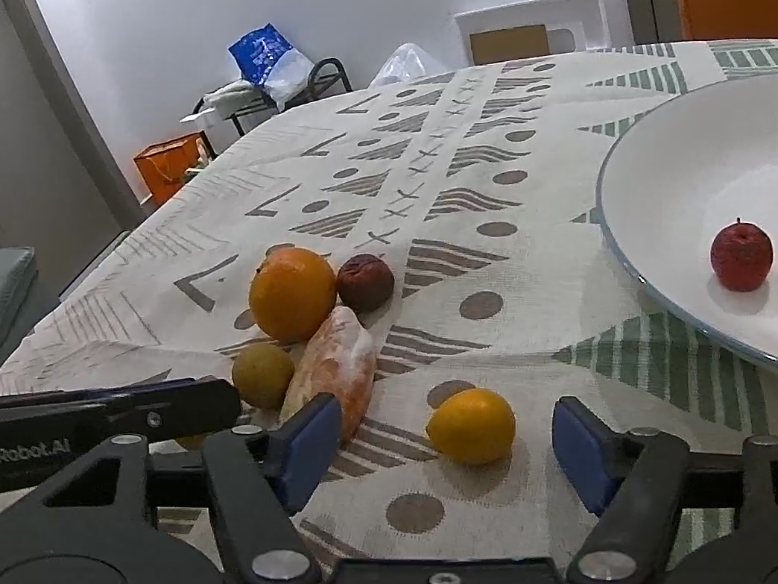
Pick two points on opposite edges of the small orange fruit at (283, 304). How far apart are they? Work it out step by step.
True size ≈ 4.2 cm
Edges: (264, 332), (319, 255)
Size in pixels = √((319 - 264)² + (332 - 255)²) = 95 px
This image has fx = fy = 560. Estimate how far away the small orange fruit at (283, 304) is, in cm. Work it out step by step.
Distance = focal length · true size / size in pixels = 560 · 4.2 / 95 = 24.8 cm
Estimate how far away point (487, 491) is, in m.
0.161
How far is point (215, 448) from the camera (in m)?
0.085
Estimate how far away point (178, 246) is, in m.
0.372
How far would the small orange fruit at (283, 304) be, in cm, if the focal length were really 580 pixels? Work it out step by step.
Distance = focal length · true size / size in pixels = 580 · 4.2 / 95 = 25.6 cm
